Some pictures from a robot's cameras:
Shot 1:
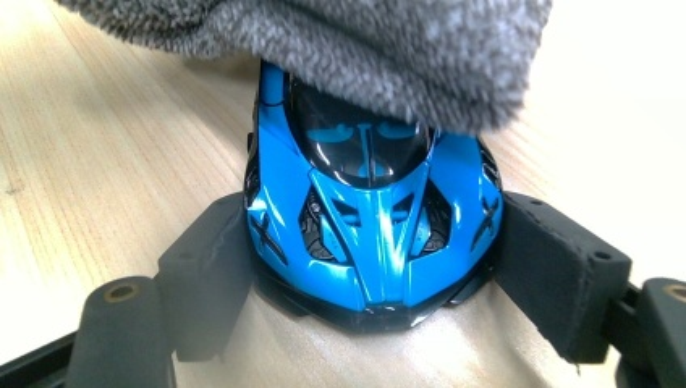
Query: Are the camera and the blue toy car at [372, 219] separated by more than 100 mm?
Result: No.
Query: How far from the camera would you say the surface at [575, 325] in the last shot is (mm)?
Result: 64 mm.
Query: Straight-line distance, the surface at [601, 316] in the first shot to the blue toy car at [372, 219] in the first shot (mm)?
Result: 45 mm.
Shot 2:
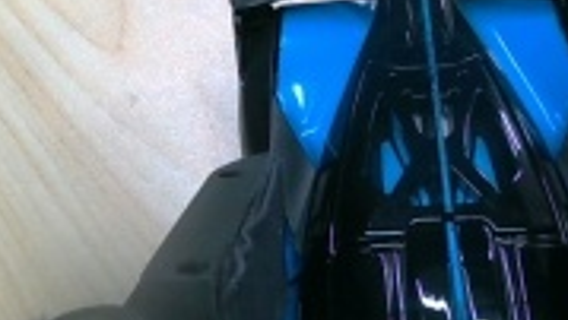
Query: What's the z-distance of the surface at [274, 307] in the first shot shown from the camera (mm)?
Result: 98 mm.
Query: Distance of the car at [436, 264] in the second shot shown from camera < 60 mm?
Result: No.
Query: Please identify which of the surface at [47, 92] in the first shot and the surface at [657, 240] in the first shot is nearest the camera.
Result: The surface at [657, 240] in the first shot.
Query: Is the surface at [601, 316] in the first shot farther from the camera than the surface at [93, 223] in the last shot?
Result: No.
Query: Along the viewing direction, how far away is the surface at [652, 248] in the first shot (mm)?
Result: 106 mm.
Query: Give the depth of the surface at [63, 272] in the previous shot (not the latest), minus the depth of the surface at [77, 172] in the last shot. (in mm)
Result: -45 mm.
